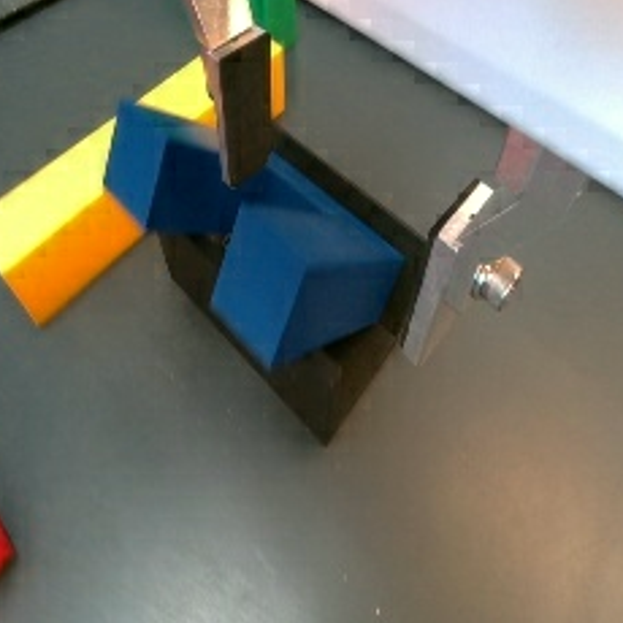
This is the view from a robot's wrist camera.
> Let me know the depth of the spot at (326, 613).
~6.8 in
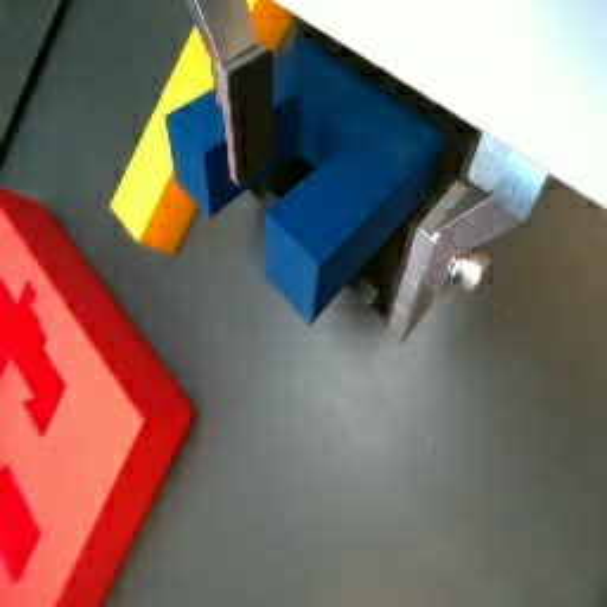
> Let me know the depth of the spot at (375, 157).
~7.0 in
